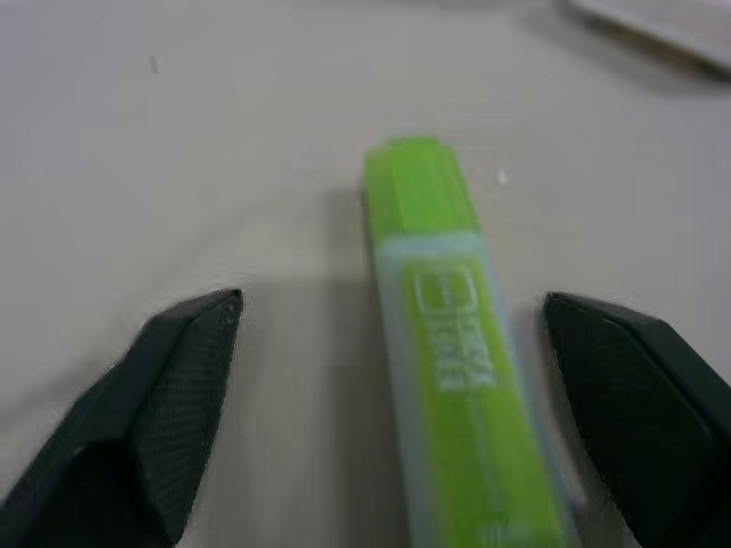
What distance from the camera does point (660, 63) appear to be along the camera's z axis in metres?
0.17

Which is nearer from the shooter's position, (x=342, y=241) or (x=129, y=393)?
(x=129, y=393)

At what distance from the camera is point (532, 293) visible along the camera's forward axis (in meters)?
0.11

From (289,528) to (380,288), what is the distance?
1.90 inches

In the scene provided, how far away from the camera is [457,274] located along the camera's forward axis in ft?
0.30

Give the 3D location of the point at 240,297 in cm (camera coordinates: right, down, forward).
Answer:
(-2.7, 0.5, 9.9)

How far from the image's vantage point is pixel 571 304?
8.8 centimetres

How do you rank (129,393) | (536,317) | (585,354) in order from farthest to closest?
(536,317)
(585,354)
(129,393)

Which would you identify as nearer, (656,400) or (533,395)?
(656,400)

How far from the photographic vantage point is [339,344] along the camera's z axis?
10.3 centimetres

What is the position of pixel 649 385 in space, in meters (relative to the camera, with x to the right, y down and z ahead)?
(0.042, 0.016, 0.066)

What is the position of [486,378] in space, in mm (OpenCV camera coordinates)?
(21, 18, 77)

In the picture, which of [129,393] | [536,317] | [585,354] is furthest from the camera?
[536,317]

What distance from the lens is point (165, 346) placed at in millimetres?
68

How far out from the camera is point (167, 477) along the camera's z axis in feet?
0.21

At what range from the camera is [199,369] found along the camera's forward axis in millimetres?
76

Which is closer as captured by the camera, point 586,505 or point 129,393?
point 129,393

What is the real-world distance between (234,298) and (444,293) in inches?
1.69

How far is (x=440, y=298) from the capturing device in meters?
0.09

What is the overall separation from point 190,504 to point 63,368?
5.3cm

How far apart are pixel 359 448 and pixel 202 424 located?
3.1 cm
